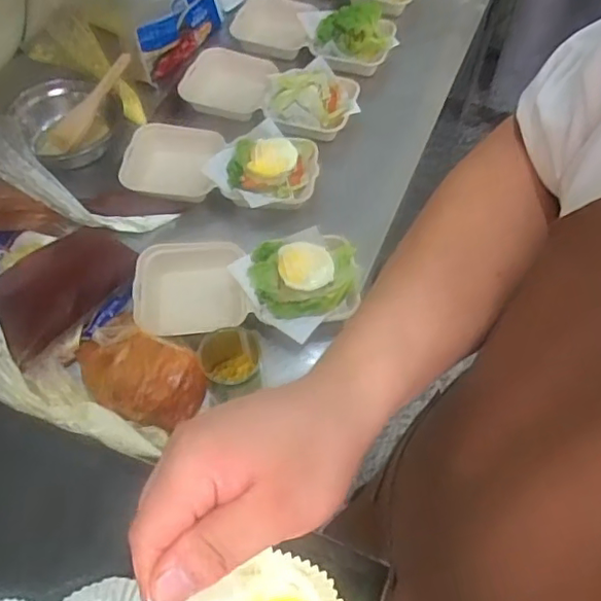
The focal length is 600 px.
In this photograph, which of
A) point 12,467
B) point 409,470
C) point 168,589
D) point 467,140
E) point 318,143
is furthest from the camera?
point 467,140

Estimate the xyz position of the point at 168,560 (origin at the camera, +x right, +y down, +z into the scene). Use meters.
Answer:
(-0.059, 0.115, 0.265)

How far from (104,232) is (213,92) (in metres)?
0.339

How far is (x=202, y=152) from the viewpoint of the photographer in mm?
1030

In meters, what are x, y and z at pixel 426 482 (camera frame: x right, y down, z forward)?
(0.079, 0.113, 0.373)

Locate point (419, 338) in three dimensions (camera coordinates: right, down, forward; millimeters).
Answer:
(66, 21, 331)

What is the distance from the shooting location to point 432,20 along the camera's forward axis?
1.251 m

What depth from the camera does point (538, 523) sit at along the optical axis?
268mm

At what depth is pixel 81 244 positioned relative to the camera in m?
0.865

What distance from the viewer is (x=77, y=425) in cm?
70.7

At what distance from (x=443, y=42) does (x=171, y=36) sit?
1.767 feet

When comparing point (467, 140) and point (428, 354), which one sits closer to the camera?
point (428, 354)

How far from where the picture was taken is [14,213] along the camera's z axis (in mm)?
910

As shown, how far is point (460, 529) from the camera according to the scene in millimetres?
318

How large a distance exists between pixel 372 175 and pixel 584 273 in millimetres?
811

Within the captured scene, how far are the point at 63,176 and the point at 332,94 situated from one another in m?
0.481

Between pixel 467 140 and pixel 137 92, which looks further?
pixel 467 140

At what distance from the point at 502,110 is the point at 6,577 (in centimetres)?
234.7

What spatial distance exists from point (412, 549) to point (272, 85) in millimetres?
883

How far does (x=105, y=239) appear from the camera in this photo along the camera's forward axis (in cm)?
89.5

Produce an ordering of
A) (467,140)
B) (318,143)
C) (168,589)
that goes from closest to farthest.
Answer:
1. (168,589)
2. (318,143)
3. (467,140)

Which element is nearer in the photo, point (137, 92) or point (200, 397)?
point (200, 397)

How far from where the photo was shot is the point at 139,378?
72.7cm
